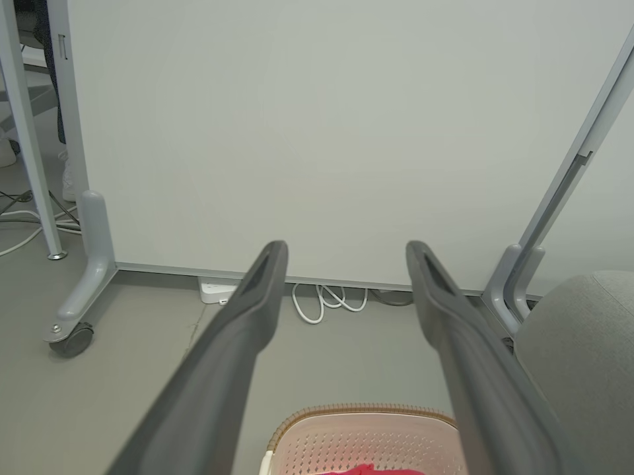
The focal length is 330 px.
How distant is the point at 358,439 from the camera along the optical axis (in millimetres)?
476

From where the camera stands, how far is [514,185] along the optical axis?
0.680m

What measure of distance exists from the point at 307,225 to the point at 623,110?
72.6 cm

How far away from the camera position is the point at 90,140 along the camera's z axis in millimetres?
602

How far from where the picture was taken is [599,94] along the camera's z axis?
573 mm

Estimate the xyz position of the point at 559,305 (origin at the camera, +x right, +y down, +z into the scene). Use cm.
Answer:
(44.3, 12.6, 54.2)

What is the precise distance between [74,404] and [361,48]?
0.755 m

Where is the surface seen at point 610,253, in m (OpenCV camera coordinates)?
(0.827, 0.048, 0.804)

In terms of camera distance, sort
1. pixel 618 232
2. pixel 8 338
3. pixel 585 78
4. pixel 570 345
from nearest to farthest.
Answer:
pixel 570 345 < pixel 585 78 < pixel 8 338 < pixel 618 232

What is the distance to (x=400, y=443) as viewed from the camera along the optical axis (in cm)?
48.2

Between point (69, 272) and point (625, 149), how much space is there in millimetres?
1321

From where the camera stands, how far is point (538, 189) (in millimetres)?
688

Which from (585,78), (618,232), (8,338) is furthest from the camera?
(618,232)

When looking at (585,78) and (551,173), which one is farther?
(551,173)

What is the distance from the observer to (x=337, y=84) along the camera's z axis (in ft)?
1.841

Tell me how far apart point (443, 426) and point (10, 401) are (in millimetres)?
675

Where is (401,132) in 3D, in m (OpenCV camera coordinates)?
(0.164, -0.206, 0.608)

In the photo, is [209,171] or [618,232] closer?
[209,171]

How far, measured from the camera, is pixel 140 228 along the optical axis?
0.701 metres

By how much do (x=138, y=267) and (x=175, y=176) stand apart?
0.245 meters

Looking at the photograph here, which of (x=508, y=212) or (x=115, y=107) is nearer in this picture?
(x=115, y=107)

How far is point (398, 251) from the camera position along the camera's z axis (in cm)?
75.9

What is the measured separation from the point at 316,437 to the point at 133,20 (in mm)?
677
